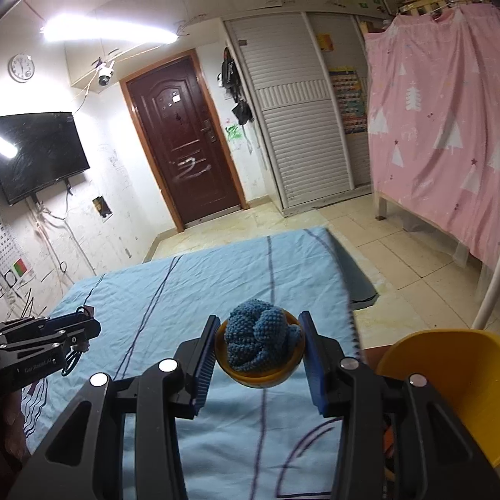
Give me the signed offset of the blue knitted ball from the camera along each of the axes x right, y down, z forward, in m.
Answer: [0.001, 0.031, 0.093]
